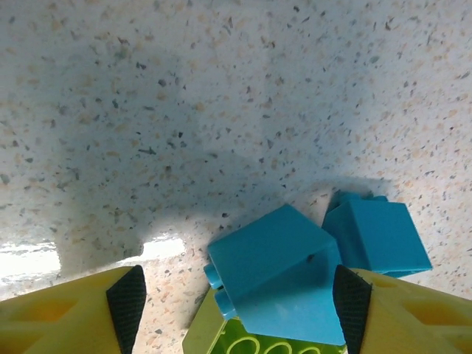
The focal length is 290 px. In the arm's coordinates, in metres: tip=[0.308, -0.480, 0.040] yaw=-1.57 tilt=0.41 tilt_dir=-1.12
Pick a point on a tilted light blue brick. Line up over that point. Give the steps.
Tilted light blue brick: at (273, 265)
Where the gripper would land: (239, 282)
Error right in the picture ≈ 0.011 m
Error up in the picture ≈ 0.006 m
Picture right, in the arm's axes = (cos(yaw), sin(yaw)) = (cos(-1.57), sin(-1.57)) = (0.001, -1.000)
Picture up, in the arm's axes = (-sin(yaw), cos(yaw)) = (1.000, 0.001)
Move = error right × picture right + error up × picture up = 0.011 × (0.001, -1.000) + 0.006 × (1.000, 0.001) = (0.006, -0.011) m
Target = tip + move = (0.308, -0.480) + (0.006, -0.011) = (0.314, -0.491) m
Length of the move = √(0.006² + (-0.011)²) = 0.013 m
Lined up before the move (within 0.02 m)? 0.013 < 0.02, so yes
